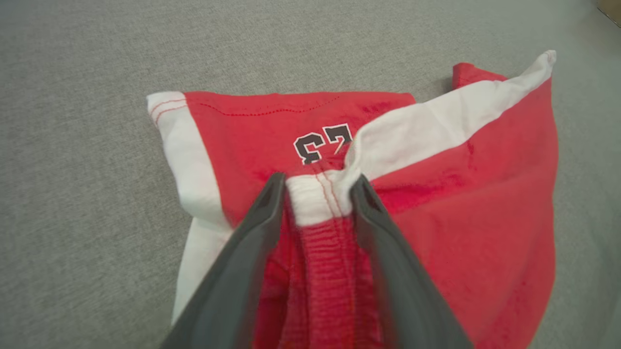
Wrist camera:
- Checking: how far is the spot at pixel (167, 122) from my camera right now?
- 11.4 cm
- Checking: how far is the spot at pixel (229, 179) from my camera right now?
- 10.6 cm
- Checking: how far is the spot at pixel (161, 228) from my camera right now?
- 10.8 cm
- Checking: how far is the spot at pixel (90, 30) from my camera right now?
- 15.7 cm
- Checking: how far is the spot at pixel (295, 149) from my camera right now?
- 13.5 cm
- Checking: how far is the spot at pixel (518, 110) from my camera right now?
- 18.6 cm
